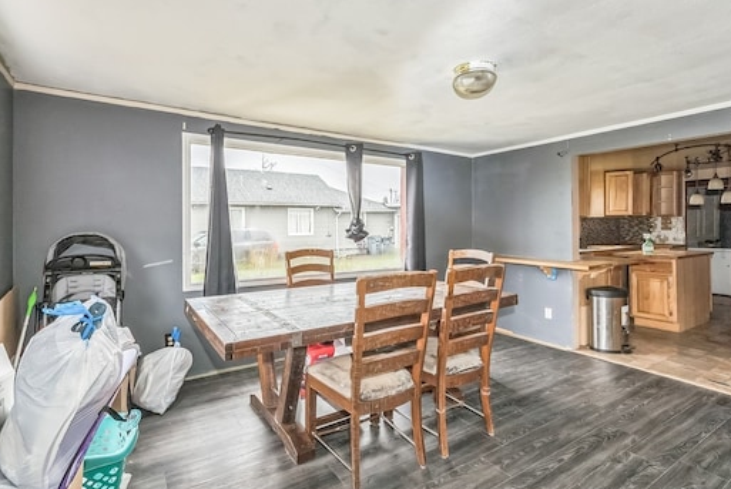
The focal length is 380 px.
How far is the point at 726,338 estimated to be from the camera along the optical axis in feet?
15.1

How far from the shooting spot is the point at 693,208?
7.17 meters

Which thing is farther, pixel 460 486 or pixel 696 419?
pixel 696 419

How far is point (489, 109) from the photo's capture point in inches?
125

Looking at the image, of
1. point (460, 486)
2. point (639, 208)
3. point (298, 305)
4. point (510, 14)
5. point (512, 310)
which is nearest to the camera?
point (510, 14)

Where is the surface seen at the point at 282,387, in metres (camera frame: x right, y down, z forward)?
(-0.53, 0.88, 2.40)

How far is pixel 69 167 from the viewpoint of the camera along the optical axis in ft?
8.66

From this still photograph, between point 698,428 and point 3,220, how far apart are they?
470 centimetres

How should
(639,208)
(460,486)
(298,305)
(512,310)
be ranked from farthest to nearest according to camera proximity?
1. (639,208)
2. (512,310)
3. (298,305)
4. (460,486)

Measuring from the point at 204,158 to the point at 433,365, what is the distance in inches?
102

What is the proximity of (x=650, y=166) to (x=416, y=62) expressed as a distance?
5.31 m

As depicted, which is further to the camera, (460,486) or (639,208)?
(639,208)

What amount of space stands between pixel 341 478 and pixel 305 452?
26 centimetres

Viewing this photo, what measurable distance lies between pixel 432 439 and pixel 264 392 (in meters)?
1.15

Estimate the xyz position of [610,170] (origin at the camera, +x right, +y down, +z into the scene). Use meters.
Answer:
(3.53, -1.10, 5.68)

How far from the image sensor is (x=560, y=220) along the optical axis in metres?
4.34

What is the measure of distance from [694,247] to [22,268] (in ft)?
31.0

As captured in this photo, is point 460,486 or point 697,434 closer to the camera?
point 460,486

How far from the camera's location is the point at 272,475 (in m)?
2.08

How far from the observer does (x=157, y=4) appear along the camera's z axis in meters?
1.56

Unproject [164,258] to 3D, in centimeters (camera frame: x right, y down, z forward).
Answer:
(-169, 11, 307)

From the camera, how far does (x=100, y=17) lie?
5.40 feet

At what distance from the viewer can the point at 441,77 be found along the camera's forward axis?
2451 mm
